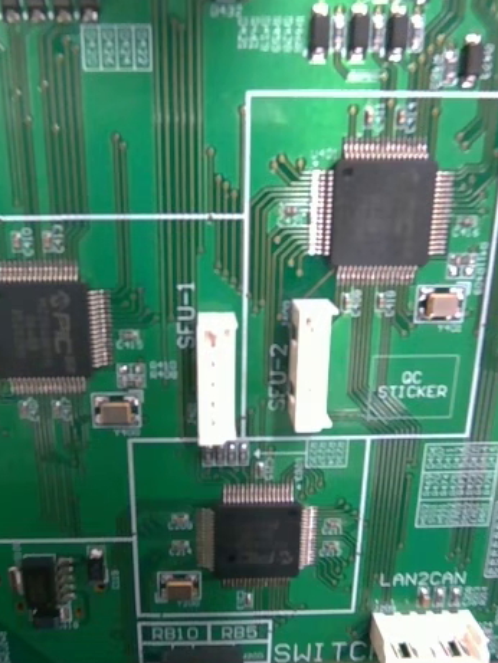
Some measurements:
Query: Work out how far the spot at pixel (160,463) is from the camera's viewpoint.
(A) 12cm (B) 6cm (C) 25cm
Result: (B) 6cm
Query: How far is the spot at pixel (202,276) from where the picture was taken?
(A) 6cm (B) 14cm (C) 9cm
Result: (A) 6cm
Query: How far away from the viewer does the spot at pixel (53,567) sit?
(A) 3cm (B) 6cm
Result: (B) 6cm
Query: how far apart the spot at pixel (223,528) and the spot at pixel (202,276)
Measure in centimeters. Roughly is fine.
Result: 3cm
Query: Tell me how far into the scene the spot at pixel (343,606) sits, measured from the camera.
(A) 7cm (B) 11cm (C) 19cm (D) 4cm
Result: (A) 7cm
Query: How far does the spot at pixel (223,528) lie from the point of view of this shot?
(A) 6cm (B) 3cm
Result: (A) 6cm
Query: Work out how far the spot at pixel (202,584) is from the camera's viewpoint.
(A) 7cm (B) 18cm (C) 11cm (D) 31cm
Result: (A) 7cm
